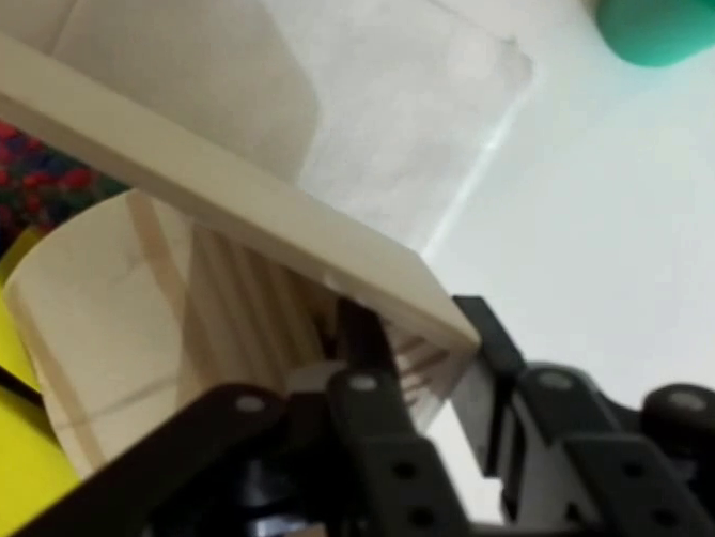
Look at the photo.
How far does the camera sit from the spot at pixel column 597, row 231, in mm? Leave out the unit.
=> 225
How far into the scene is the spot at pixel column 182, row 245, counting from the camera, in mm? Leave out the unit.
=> 180
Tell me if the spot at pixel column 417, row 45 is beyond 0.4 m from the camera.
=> No.
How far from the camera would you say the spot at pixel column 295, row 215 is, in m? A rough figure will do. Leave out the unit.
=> 0.16
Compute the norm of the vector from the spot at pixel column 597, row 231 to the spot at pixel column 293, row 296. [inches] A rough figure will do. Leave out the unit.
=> 4
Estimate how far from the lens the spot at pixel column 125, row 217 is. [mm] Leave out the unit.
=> 175
